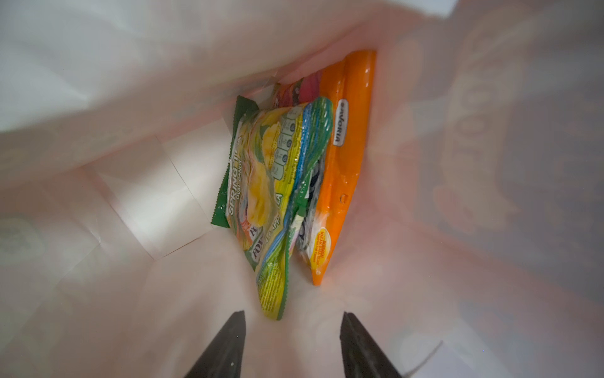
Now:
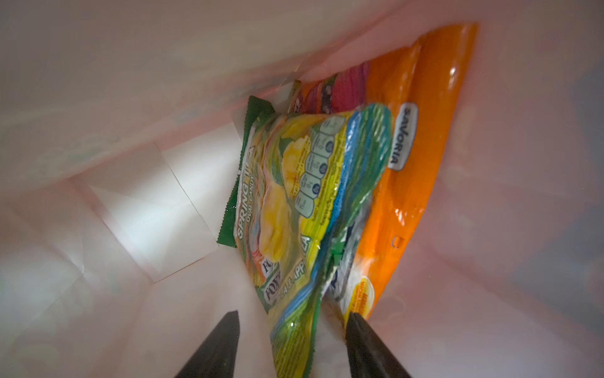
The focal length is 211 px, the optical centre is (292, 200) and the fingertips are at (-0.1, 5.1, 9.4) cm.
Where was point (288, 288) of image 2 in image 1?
[268, 238]
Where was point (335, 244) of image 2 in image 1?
[299, 196]
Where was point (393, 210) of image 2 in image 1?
[340, 175]
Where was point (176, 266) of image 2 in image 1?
[174, 245]
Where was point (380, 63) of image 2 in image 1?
[326, 69]
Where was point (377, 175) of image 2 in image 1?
[323, 145]
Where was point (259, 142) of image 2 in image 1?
[245, 132]
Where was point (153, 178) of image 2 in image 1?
[154, 166]
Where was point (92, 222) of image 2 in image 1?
[103, 205]
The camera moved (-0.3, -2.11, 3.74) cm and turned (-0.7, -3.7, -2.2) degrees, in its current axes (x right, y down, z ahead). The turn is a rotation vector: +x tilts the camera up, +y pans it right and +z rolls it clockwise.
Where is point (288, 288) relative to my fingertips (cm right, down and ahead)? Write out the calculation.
Match in image 1: (268, 238)
Lens distortion: small
Without the rotation = (268, 238) rotated by (0.7, 3.7, 2.2) degrees = (280, 234)
Disparity in y = 234 − 288 = -54 px
Pixels from centre = 234 − 200 = 34 px
Depth = (focal length × move down − pixels from centre × move ahead) ÷ disparity = (211 × (-2.11) − 34 × 3.74) ÷ (-54) = (-445.21 − 127.16) ÷ (-54) = -572.37 ÷ (-54) = 10.6 cm
Right of the camera ≈ -0.2 cm
Down from the camera ≈ 4.1 cm
From the fingertips = (right, down, depth) − fingertips = (-0.2, 4.1, 10.6) − (-0.1, 5.1, 9.4) = (-0.1, -1.0, 1.2) cm
Would the fingertips close on that exact spot? maybe
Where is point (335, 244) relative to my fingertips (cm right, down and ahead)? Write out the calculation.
Match in image 1: (299, 196)
Lens distortion: small, but non-square pixels can throw off triangulation
Depth ≈ 8.7 cm
Right of the camera = (x − centre x) × depth ÷ focal length = (335 − 292) × 8.7 ÷ 211 = 1.8 cm
Down from the camera = (y − centre y) × depth ÷ focal length = (244 − 200) × 8.7 ÷ 211 = 1.8 cm
From the fingertips = (right, down, depth) − fingertips = (1.8, 1.8, 8.7) − (-0.1, 5.1, 9.4) = (1.9, -3.3, -0.7) cm
Would the fingertips close on that exact spot? no
